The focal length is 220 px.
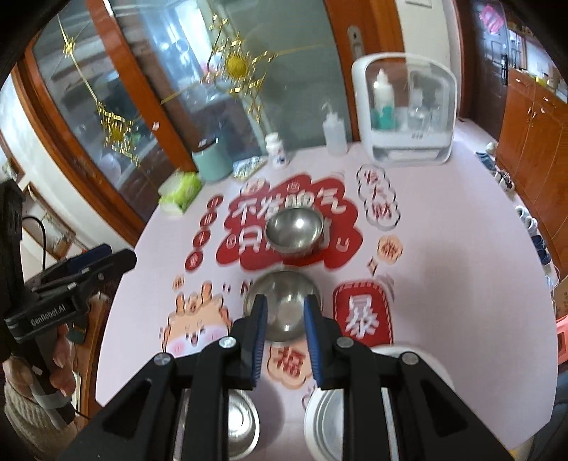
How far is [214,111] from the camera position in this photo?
60.9cm

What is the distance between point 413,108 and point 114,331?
0.995 meters

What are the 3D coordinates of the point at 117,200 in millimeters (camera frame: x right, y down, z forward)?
(-999, -264, 994)

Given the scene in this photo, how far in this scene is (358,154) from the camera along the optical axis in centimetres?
58.0

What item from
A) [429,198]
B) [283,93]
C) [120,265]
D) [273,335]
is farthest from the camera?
[283,93]

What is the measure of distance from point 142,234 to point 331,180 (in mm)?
654

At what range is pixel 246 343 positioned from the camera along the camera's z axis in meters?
0.081

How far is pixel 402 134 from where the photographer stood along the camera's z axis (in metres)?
0.411

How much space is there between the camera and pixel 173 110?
591 millimetres

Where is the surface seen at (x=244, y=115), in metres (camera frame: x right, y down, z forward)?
(-0.134, -0.430, 0.621)

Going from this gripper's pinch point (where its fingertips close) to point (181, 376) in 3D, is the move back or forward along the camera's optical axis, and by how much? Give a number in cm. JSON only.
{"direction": "back", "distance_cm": 6.6}

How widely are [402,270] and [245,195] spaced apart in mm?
448

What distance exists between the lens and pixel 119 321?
1.493ft

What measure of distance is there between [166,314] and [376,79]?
72.7 centimetres

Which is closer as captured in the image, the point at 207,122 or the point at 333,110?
the point at 333,110

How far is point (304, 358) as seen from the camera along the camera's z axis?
1.023ft

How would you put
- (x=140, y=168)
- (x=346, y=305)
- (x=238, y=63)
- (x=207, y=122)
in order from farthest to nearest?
(x=140, y=168)
(x=207, y=122)
(x=238, y=63)
(x=346, y=305)

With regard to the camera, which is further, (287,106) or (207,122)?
(207,122)

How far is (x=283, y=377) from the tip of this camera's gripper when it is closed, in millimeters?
247

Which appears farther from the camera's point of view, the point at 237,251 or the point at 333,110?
the point at 333,110

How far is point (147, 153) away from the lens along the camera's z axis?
0.761m

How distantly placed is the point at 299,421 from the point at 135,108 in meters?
1.070

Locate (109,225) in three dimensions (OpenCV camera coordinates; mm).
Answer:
(-1166, -126, 1089)

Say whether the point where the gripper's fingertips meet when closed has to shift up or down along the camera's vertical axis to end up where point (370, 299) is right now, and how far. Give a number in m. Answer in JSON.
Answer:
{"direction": "down", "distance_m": 0.057}

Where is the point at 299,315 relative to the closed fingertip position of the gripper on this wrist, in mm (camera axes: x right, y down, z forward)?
(22, 78, 204)

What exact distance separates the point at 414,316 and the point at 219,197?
0.590 meters

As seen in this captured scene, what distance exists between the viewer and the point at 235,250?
1.592 ft
